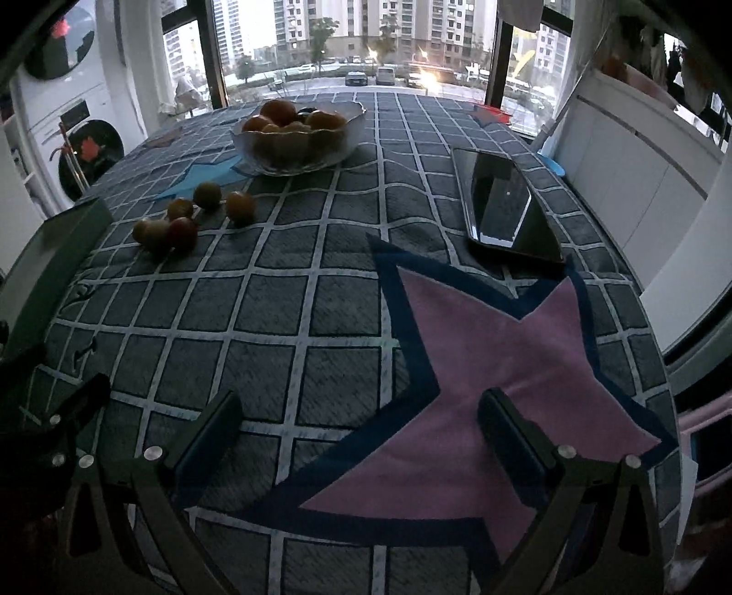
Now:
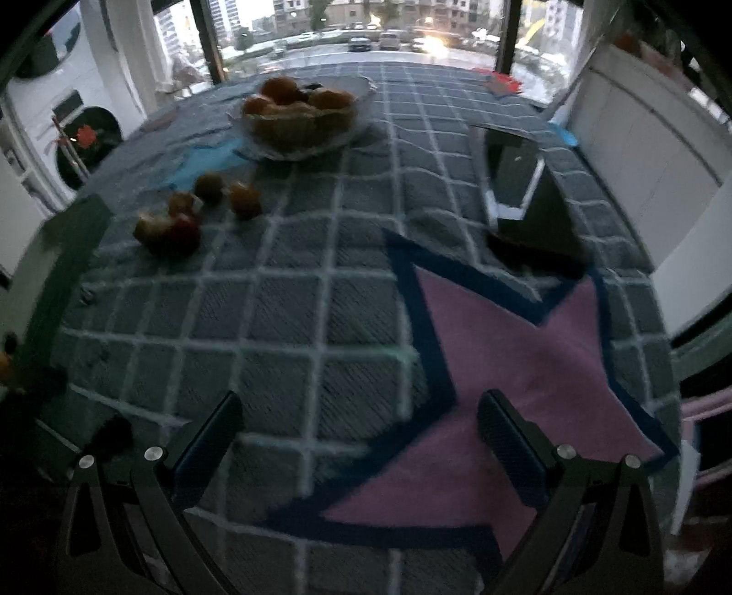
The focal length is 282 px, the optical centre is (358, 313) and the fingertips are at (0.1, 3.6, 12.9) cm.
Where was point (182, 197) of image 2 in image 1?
[181, 202]
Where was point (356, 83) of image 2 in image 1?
[349, 108]
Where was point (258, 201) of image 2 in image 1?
[252, 210]
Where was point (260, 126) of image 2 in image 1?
[259, 141]
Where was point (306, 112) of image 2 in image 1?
[302, 130]
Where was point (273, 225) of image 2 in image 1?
[265, 232]
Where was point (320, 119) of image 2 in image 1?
[314, 136]
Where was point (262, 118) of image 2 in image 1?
[261, 134]
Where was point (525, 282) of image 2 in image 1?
[505, 282]
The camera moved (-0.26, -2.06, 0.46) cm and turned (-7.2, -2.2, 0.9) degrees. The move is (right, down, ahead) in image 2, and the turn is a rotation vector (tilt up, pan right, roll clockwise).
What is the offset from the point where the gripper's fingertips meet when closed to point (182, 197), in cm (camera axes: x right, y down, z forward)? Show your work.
In image 1: (181, 202)
Lens distortion: large, but it has little effect on this depth
Corrected for the turn = (181, 202) rotated by (7.2, 2.2, -0.9) degrees = (184, 165)
Shift in y = 165 - 197 = -32 px
Pixels from centre = 165 - 313 = -148 px
Depth = (focal length * move down - pixels from centre * move ahead) / shift = (282 * (-2.06) - (-148) * 0.46) / (-32) = (-580.92 - (-68.08)) / (-32) = -512.84 / (-32) = 16.0 cm
Right of the camera ~ -12.6 cm
Down from the camera ~ -8.3 cm
From the fingertips = (right, down, depth) - fingertips = (-12.6, -8.3, 16.0) - (0.1, 3.6, 12.9) = (-12.7, -11.9, 3.1) cm
Would the fingertips close on that exact spot? no
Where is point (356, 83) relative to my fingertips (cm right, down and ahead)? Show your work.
In image 1: (349, 108)
Lens distortion: too large to triangulate
Depth ~ 19.7 cm
Right of the camera ~ -0.3 cm
Down from the camera ~ -21.2 cm
From the fingertips = (right, down, depth) - fingertips = (-0.3, -21.2, 19.7) - (0.1, 3.6, 12.9) = (-0.4, -24.8, 6.8) cm
Would the fingertips close on that exact spot? no
